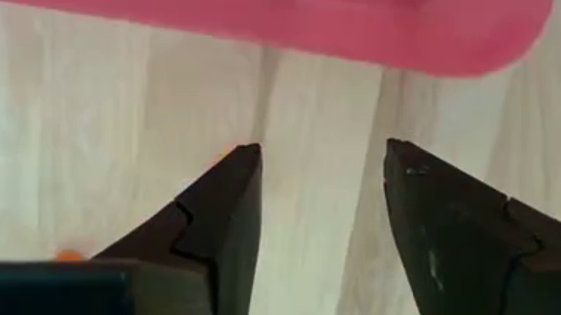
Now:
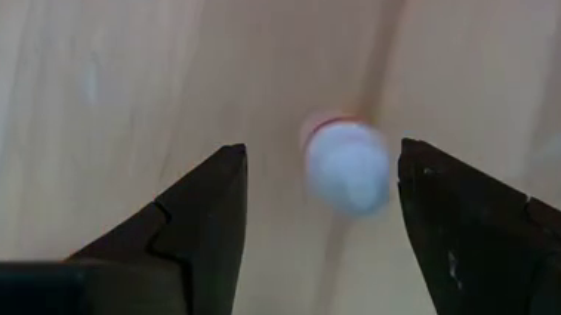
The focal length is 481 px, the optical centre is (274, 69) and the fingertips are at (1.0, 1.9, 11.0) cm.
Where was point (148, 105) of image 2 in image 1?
[120, 159]
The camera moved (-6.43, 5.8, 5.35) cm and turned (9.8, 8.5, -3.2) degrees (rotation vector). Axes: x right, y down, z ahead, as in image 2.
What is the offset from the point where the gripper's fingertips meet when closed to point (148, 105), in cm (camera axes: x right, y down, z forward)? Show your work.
In image 1: (120, 159)
Lens distortion: small
Corrected for the turn = (120, 159) rotated by (-9.8, -8.5, 3.2) degrees = (19, 245)
Parallax in y = 245 - 105 = 140 px
Pixels from centre = 245 - 69 = 176 px
Depth = (focal length * move down - pixels from centre * move ahead) / parallax = (481 * 5.8 - 176 * 5.35) / 140 = (2789.8 - 941.6) / 140 = 1848.2 / 140 = 13.2 cm
Right of the camera = (x - centre x) * depth / focal length = (148 - 274) * 13.2 / 481 = -3.5 cm
Down from the camera = (y - centre y) * depth / focal length = (105 - 69) * 13.2 / 481 = 1.0 cm
From the fingertips = (right, down, depth) - fingertips = (-3.5, 1.0, 13.2) - (1.0, 1.9, 11.0) = (-4.5, -0.9, 2.2) cm
Between the fingers? no
